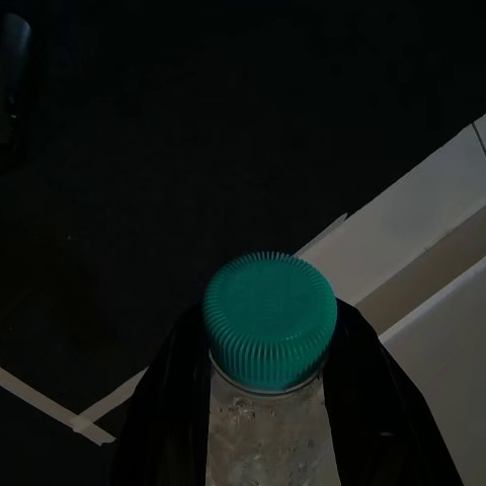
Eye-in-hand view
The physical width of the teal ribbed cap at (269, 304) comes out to 2.7 centimeters.
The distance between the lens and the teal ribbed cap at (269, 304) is 8.4 centimeters.
